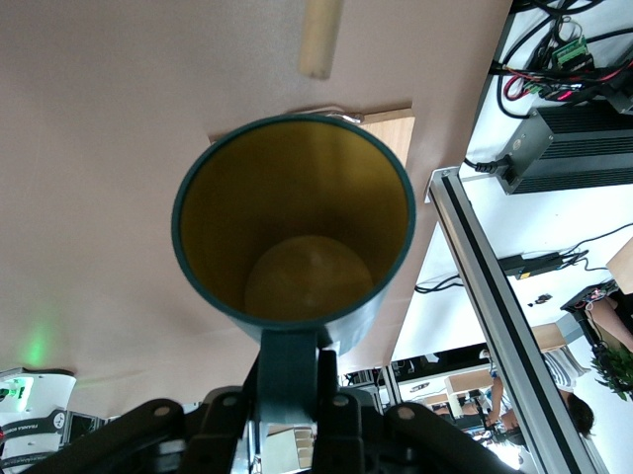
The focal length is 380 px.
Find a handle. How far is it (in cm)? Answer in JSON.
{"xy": [287, 374], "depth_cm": 11.6}
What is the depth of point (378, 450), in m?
0.108
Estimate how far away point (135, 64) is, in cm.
34.9
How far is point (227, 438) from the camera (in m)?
0.092
